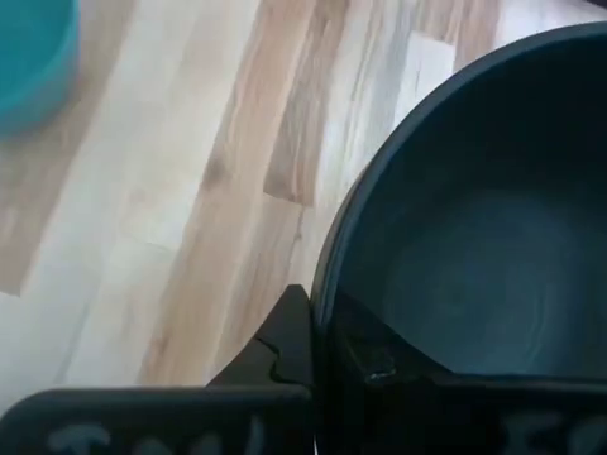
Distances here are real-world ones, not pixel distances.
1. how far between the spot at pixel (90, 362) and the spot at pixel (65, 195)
about 4.4 inches
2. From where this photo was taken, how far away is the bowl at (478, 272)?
about 5.5 inches
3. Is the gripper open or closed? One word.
Closed
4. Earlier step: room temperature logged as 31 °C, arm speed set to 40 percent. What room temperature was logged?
31 °C
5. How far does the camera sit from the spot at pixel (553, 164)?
about 5.3 inches
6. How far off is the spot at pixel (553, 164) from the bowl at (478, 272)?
about 1.6 inches
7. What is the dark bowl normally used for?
It is normally used for holding or serving food.
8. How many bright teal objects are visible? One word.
One
